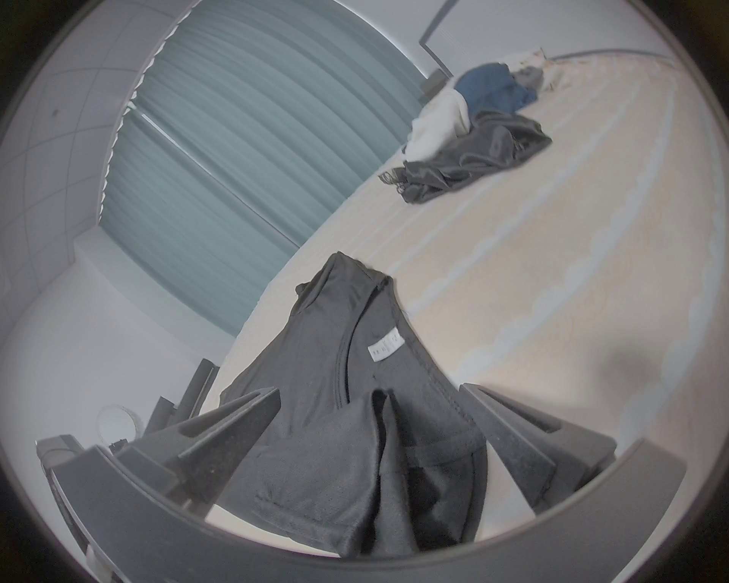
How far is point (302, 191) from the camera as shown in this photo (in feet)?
4.71

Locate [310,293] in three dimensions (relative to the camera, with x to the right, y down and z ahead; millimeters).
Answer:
(-107, 3, 391)

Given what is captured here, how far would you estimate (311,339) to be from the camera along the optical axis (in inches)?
10.74

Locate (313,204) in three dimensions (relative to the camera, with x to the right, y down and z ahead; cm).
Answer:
(-41.3, -70.7, 149.7)

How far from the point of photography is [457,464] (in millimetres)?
73

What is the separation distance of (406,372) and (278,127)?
1772 mm

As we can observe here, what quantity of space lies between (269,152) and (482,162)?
164.7cm

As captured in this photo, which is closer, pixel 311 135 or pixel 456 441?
pixel 456 441

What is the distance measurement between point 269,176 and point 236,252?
0.80 meters

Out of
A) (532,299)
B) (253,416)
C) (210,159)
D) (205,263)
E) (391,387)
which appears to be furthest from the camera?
(205,263)

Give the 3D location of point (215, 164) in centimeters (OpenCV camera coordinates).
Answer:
(-123.6, -106.0, 121.1)

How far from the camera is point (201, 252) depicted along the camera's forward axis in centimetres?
165.2

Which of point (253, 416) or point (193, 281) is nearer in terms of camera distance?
point (253, 416)

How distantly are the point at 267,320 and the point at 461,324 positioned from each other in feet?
2.24

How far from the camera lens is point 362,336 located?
7.77 inches

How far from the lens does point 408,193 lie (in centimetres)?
30.8

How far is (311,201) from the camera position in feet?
4.86

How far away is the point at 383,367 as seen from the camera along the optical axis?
15.4 cm

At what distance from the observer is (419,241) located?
9.30 inches

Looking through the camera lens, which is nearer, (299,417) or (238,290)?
(299,417)

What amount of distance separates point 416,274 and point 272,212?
1.68 meters

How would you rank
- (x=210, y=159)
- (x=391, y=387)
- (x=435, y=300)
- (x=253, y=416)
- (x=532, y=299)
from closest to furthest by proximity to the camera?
(x=253, y=416)
(x=532, y=299)
(x=391, y=387)
(x=435, y=300)
(x=210, y=159)

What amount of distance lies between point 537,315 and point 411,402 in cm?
9.5
